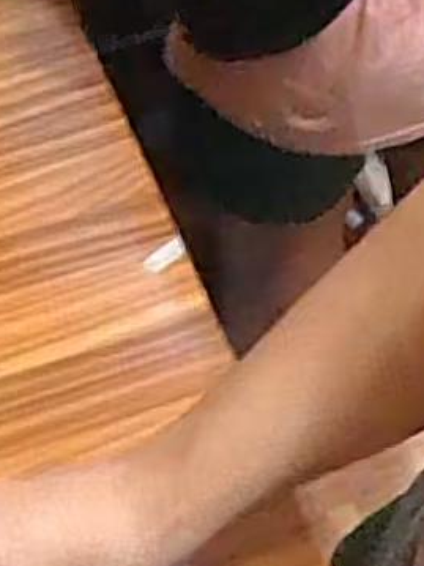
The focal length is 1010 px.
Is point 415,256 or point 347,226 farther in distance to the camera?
point 347,226

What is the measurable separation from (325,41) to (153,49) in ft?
0.43

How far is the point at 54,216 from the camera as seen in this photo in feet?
2.12

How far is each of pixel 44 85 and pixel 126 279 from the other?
174 millimetres

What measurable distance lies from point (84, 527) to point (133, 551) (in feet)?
0.08

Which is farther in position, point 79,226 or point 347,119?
point 347,119

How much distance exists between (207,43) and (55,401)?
0.32 m

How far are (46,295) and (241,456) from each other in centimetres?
21.7

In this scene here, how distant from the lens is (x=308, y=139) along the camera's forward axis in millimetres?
830

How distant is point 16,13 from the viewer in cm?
74.3

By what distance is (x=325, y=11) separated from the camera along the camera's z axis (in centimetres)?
73.6

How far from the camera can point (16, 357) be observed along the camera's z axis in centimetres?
59.0

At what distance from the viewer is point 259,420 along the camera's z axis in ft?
1.45

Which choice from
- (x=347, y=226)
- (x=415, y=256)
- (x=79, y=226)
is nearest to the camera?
(x=415, y=256)

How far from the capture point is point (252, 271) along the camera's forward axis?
0.97 metres

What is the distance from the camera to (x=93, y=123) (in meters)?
0.69

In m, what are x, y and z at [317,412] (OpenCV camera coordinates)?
(0.045, 0.055, 0.434)

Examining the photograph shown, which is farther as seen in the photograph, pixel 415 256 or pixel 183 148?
pixel 183 148

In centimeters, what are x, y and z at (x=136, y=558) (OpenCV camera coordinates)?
(-3.4, 12.2, 44.5)

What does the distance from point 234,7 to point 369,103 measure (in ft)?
0.47

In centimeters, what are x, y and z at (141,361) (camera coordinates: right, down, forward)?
(-4.2, 4.6, 58.9)

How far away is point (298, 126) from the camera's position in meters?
0.82

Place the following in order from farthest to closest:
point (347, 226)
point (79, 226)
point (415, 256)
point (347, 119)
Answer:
point (347, 226) > point (347, 119) > point (79, 226) > point (415, 256)
